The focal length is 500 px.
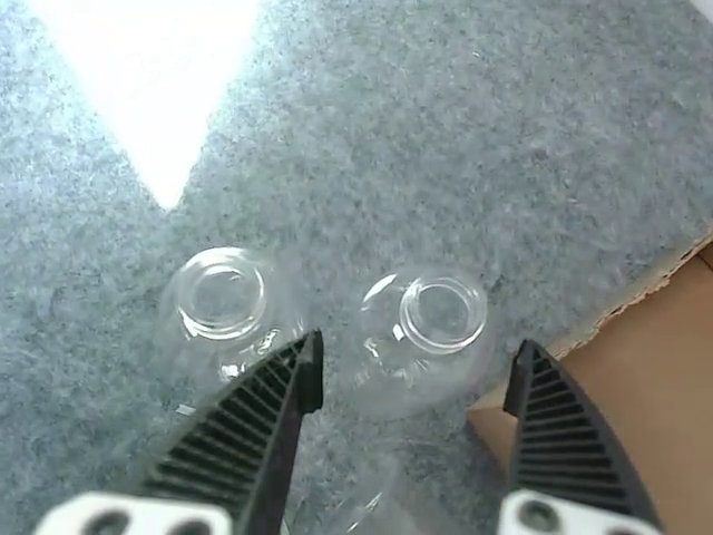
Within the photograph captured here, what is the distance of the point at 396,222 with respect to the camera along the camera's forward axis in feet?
0.839

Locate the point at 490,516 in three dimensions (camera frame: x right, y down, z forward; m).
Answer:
(0.051, 0.103, 0.210)

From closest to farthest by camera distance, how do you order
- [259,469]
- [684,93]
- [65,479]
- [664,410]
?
[259,469] → [65,479] → [664,410] → [684,93]

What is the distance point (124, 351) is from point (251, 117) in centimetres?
13.5

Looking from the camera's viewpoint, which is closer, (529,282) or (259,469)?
(259,469)

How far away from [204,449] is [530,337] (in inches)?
7.25

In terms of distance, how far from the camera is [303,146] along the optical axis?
0.266m

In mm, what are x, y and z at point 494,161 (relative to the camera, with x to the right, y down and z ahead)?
(69, -59, 275)

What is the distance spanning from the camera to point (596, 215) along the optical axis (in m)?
0.270

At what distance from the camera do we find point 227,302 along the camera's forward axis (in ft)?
0.760

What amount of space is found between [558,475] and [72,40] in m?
0.316

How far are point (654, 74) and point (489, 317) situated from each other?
0.199 meters

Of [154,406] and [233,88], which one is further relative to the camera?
[233,88]

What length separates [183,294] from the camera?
0.756ft

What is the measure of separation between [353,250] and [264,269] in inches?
1.74

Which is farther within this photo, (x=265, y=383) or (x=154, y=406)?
(x=154, y=406)

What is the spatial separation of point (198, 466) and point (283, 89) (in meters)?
0.234

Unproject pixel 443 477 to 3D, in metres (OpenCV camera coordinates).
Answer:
(0.033, 0.089, 0.214)

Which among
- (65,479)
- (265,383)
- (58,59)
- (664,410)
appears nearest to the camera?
(265,383)

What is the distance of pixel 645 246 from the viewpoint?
266 mm

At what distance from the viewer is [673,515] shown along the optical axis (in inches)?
8.55

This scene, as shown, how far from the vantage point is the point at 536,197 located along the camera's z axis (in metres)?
0.270

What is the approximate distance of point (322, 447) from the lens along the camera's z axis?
213mm
